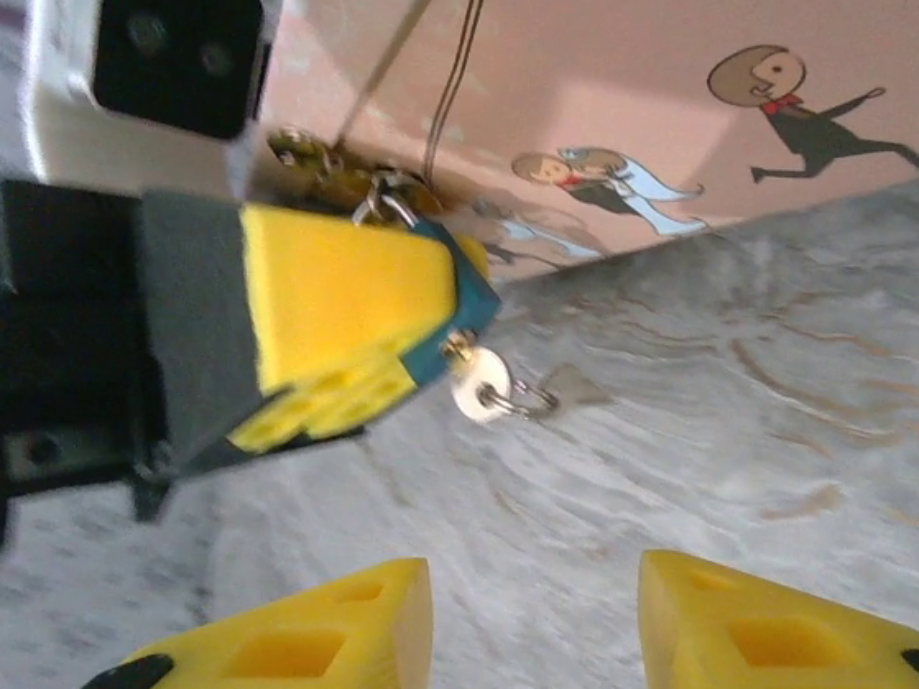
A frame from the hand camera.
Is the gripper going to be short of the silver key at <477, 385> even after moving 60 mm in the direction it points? Nope
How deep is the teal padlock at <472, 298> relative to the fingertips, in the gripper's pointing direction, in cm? 4.7 cm along the approach axis.
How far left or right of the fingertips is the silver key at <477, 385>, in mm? Around 11 mm to the left.
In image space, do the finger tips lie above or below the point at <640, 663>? The finger tips appear above the point at <640, 663> in the picture.
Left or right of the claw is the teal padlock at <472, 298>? My answer: left.
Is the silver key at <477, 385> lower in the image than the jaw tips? Nope.
